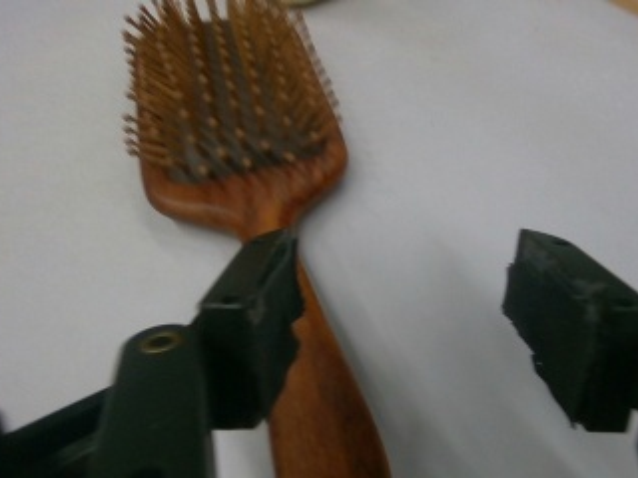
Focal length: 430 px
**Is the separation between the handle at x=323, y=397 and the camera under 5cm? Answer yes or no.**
no

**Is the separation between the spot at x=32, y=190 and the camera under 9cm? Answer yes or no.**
no

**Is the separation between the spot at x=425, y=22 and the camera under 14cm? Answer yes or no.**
no

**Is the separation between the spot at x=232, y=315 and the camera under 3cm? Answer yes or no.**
no

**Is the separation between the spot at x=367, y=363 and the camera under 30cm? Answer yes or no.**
yes

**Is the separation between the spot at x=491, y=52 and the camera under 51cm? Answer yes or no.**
yes

